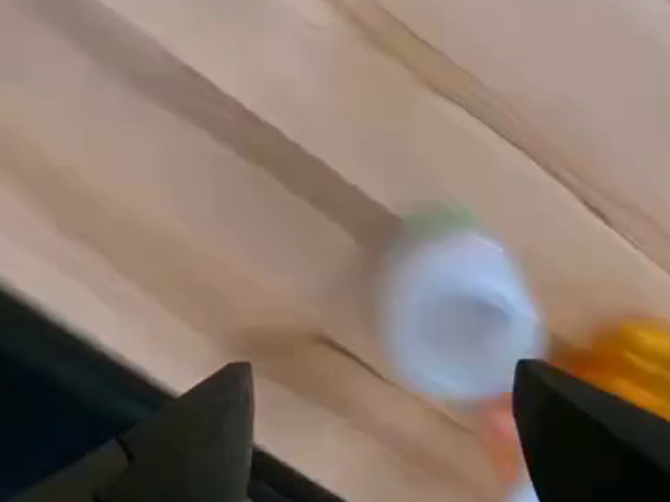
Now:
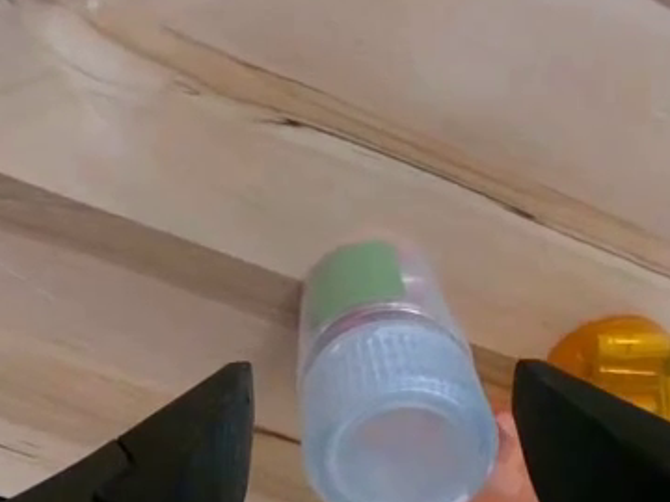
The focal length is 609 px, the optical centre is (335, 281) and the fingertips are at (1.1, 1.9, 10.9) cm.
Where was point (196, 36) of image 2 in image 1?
[388, 7]
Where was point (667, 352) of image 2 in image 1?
out of view
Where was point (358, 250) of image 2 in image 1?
[449, 215]
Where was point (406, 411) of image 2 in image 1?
[464, 299]
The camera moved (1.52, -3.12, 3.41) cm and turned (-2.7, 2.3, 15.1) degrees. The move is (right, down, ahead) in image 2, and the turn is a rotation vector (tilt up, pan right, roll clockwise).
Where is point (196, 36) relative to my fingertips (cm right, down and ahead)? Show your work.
In image 1: (388, 7)
Lens distortion: small
Corrected for the turn = (388, 7) rotated by (2.7, -2.3, -15.1) degrees = (286, -29)
Disparity in x = 286 - 196 = 90 px
Pixels from centre = 286 - 335 = -49 px
Depth = (focal length × move right - pixels from centre × move ahead) / disparity = (609 × 1.52 - (-49) × 3.41) / 90 = (925.68 - (-167.09)) / 90 = 1092.77 / 90 = 12.1 cm
Right of the camera = (x - centre x) × depth / focal length = (196 - 335) × 12.1 / 609 = -2.8 cm
Down from the camera = (y - centre y) × depth / focal length = (36 - 281) × 12.1 / 609 = -4.9 cm
Offset = (right, down, depth) - fingertips = (-2.8, -4.9, 12.1) - (1.1, 1.9, 10.9) = (-3.9, -6.8, 1.2) cm
Would the fingertips close on that exact spot? no
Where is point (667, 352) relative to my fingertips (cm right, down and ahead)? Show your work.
In image 1: out of view, so can't triangulate
Depth ≈ 15.4 cm
Right of the camera = (x - centre x) × depth / focal length = (667 - 335) × 15.4 / 609 = 8.4 cm
Down from the camera = (y - centre y) × depth / focal length = (352 - 281) × 15.4 / 609 = 1.8 cm
Offset = (right, down, depth) - fingertips = (8.4, 1.8, 15.4) - (1.1, 1.9, 10.9) = (7.3, -0.1, 4.5) cm
Would the fingertips close on that exact spot? no
